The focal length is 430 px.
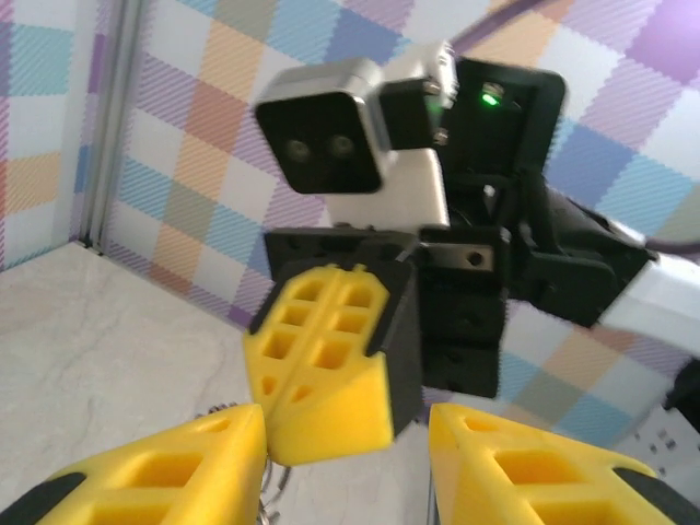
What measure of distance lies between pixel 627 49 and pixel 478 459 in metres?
0.638

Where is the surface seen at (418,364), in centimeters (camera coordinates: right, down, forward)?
(2.6, 3.5, 14.9)

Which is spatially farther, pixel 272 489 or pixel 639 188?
pixel 639 188

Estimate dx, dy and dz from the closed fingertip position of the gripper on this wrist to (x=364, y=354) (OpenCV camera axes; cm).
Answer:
(0.5, -0.9, 3.1)

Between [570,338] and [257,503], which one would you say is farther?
[570,338]

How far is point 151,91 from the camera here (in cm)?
68.6

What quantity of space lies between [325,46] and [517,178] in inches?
18.85

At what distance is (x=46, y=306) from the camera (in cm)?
61.1

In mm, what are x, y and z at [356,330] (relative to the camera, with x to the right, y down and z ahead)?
(4, 21, 137)

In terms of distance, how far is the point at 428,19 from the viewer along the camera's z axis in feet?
1.841

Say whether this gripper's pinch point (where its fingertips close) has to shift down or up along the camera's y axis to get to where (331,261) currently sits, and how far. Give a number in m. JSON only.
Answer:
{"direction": "up", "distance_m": 0.036}

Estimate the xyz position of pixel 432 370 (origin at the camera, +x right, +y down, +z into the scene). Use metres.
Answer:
(0.037, 0.044, 0.177)

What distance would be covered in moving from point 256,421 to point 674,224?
2.302 feet

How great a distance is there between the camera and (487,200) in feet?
0.752

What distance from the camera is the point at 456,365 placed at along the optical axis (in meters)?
0.172

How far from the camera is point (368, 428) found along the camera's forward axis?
0.124 meters

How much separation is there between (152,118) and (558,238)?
68.0 centimetres

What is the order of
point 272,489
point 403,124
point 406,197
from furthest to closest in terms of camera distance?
point 272,489 → point 406,197 → point 403,124

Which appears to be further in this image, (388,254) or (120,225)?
(120,225)

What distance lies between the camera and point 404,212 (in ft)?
0.572

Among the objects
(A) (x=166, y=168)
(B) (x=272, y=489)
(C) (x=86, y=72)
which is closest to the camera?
(B) (x=272, y=489)

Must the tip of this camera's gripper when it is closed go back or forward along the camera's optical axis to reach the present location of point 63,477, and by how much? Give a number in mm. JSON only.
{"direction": "back", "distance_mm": 29}

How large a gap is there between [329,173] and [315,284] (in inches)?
1.61

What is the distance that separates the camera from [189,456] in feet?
0.232

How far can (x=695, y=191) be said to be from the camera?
1.872 ft

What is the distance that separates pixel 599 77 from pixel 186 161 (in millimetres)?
621

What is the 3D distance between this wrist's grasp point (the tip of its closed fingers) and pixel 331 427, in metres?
0.029
